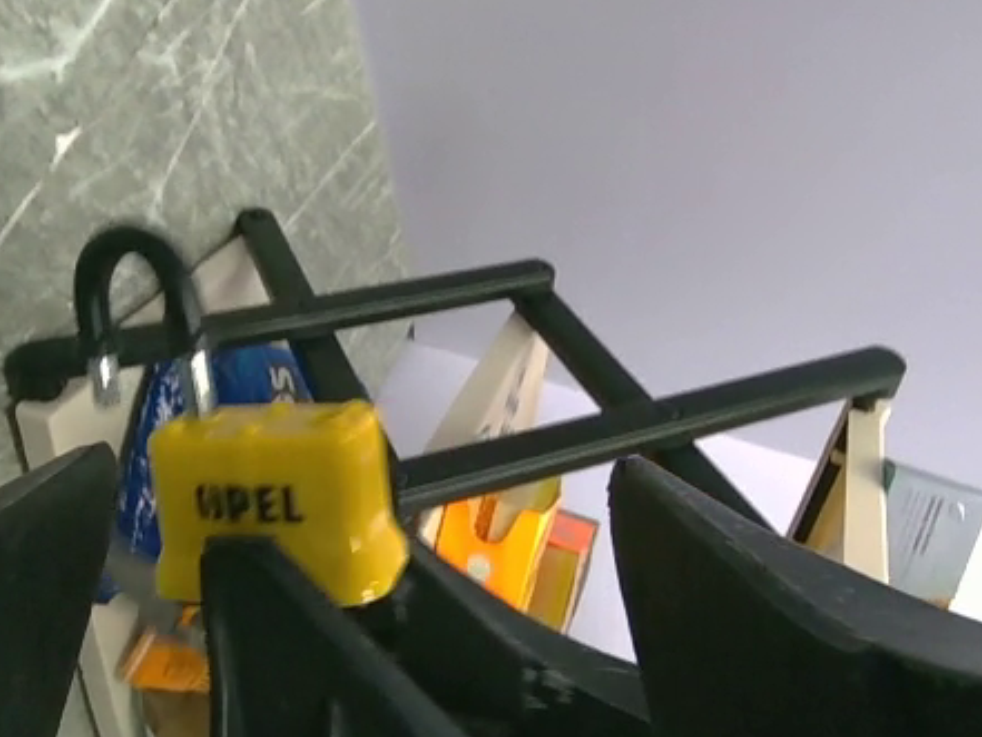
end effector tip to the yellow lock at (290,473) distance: 1.8 centimetres
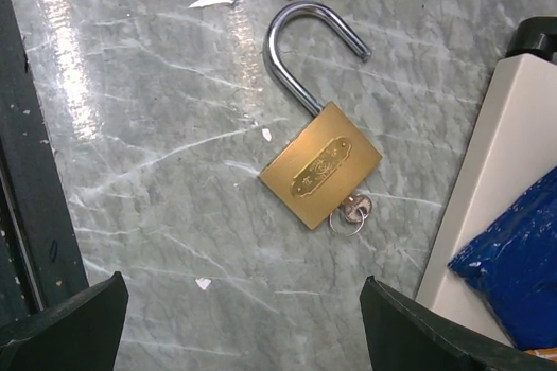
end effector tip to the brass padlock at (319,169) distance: 13.8 centimetres
